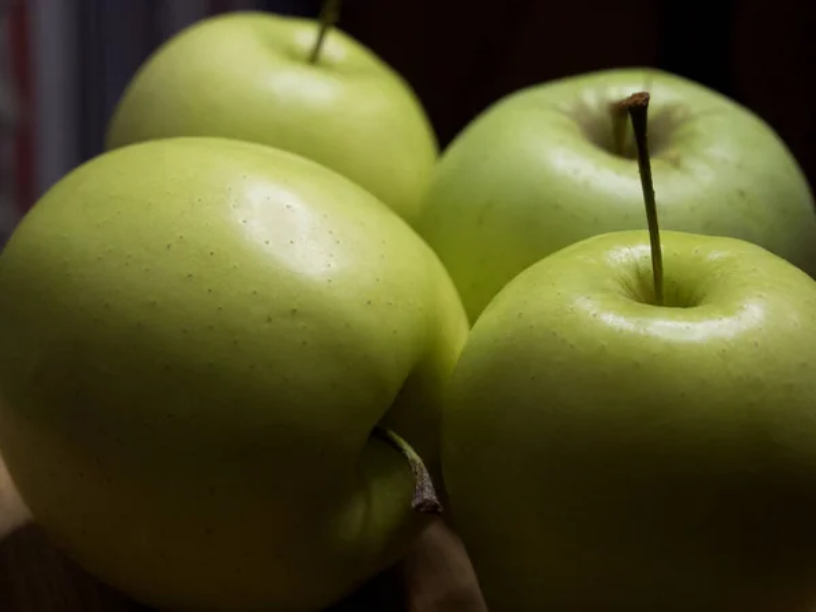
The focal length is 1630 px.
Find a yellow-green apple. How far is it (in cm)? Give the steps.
Pixel: (286, 101)
Edge pixels: (142, 65), (435, 142)
Size in the image = sqrt((435 - 142)^2 + (142 - 65)^2) = 303 px
True size: about 7.0 cm
Distance = focal length * true size / size in the image = 1630 * 7.0 / 303 = 37.7 cm
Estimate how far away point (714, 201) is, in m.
0.338
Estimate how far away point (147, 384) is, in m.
0.283
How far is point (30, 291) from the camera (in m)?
0.296
